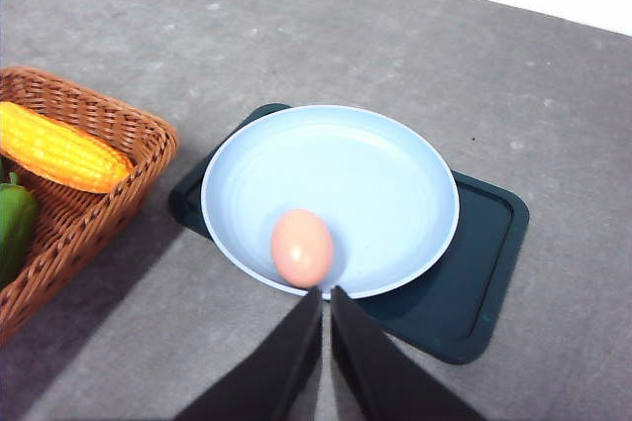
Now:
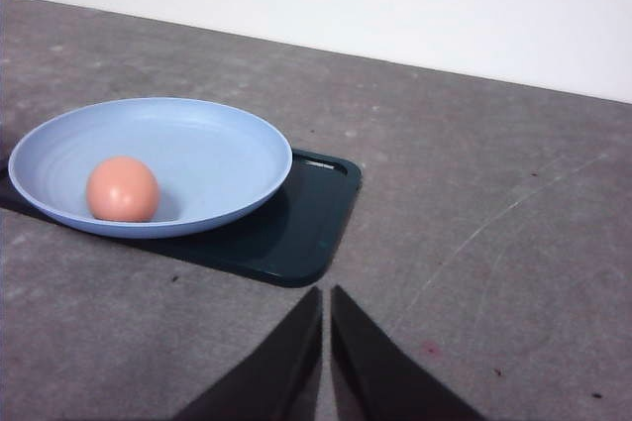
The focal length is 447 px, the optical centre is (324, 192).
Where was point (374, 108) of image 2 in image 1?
[547, 103]
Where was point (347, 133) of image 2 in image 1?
[513, 143]
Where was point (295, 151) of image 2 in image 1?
[456, 176]
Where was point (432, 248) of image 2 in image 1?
[602, 328]
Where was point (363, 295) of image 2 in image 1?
[524, 384]
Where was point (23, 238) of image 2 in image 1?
[215, 270]
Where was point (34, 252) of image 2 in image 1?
[226, 288]
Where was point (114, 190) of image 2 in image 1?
[296, 251]
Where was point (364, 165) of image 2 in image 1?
[530, 197]
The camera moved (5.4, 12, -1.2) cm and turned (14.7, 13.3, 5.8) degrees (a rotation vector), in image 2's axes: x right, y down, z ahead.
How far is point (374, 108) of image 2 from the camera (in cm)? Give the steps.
In image 1: (547, 103)
Lens distortion: small
With the camera's turn undone = (547, 103) rotated by (-14.7, -13.3, -5.8) degrees = (422, 207)
Shift in y = 207 − 108 = 99 px
Pixels from centre = 207 − 192 = 15 px
Depth = (focal length × move down − pixels from centre × move ahead) / shift = (447 × 12 − 15 × (-1.2)) / 99 = (5364 − (-18)) / 99 = 5382 / 99 = 54.4 cm
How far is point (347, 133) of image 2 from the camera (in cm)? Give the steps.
In image 1: (513, 143)
Lens distortion: small
With the camera's turn undone = (513, 143) rotated by (-14.7, -13.3, -5.8) degrees = (400, 245)
Shift in y = 245 − 133 = 112 px
Pixels from centre = 245 − 192 = 53 px
Depth = (focal length × move down − pixels from centre × move ahead) / shift = (447 × 12 − 53 × (-1.2)) / 112 = (5364 − (-63.6)) / 112 = 5427.6 / 112 = 48.5 cm
